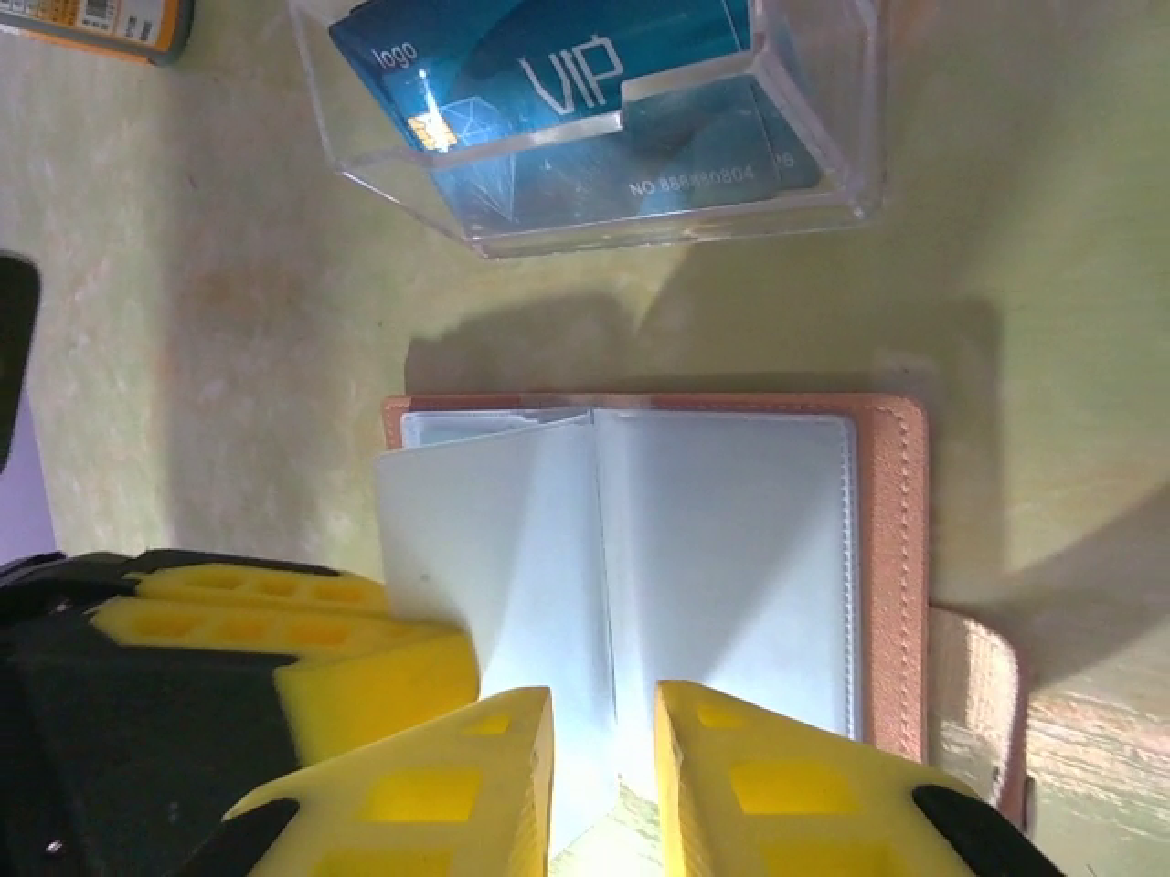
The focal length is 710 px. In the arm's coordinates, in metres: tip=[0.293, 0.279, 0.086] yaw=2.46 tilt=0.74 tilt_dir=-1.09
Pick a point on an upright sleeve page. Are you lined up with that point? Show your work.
Upright sleeve page: at (512, 585)
Going straight down, the gripper lands at: (802, 584)
Error right in the picture ≈ -0.049 m
Error up in the picture ≈ -0.002 m
Picture right, in the arm's axes = (cos(yaw), sin(yaw)) = (cos(2.46), sin(2.46)) = (-0.777, 0.630)
Picture up, in the arm's axes = (-sin(yaw), cos(yaw)) = (-0.630, -0.777)
Move = error right × picture right + error up × picture up = -0.049 × (-0.777, 0.630) + (-0.002) × (-0.630, -0.777) = (0.039, -0.029) m
Goal = tip + move = (0.293, 0.279) + (0.039, -0.029) = (0.332, 0.250) m
Length of the move = √(0.039² + (-0.029)²) = 0.049 m
Lined up (within 0.02 m)? 0.049 ≥ 0.02, so no
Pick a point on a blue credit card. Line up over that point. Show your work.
Blue credit card: at (567, 92)
Going straight down, the gripper lands at: (802, 584)
Error right in the picture ≈ -0.039 m
Error up in the picture ≈ 0.094 m
Picture right, in the arm's axes = (cos(yaw), sin(yaw)) = (cos(2.46), sin(2.46)) = (-0.777, 0.630)
Picture up, in the arm's axes = (-sin(yaw), cos(yaw)) = (-0.630, -0.777)
Move = error right × picture right + error up × picture up = -0.039 × (-0.777, 0.630) + 0.094 × (-0.630, -0.777) = (-0.029, -0.098) m
Goal = tip + move = (0.293, 0.279) + (-0.029, -0.098) = (0.264, 0.181) m
Length of the move = √((-0.029)² + (-0.098)²) = 0.102 m
Already lined up (within 0.02 m)? 0.102 ≥ 0.02, so no
